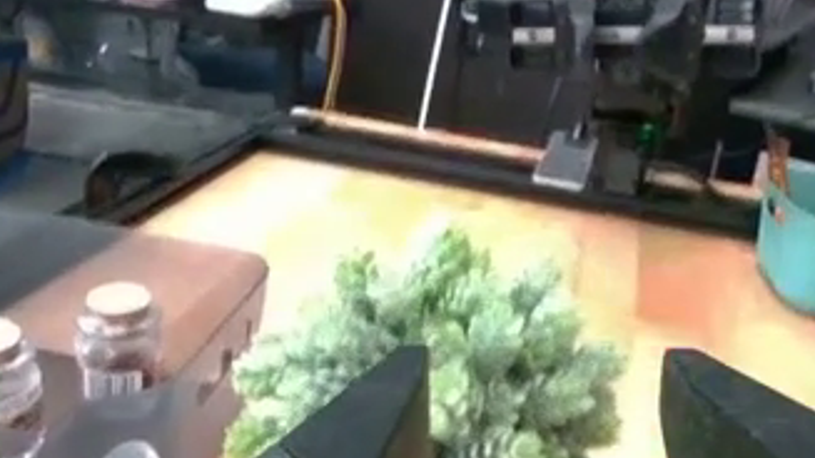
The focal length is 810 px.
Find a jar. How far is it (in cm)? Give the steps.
Pixel: (115, 324)
Opposite edges: (76, 341), (160, 341)
Span in pixels = 160 - 76 = 84 px
Physical span: about 3.9 cm
Distance = focal length * physical span / span in pixels = 810 * 3.9 / 84 = 37.6 cm
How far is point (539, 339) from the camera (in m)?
0.283
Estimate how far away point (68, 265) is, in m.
0.428
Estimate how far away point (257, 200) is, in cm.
69.9
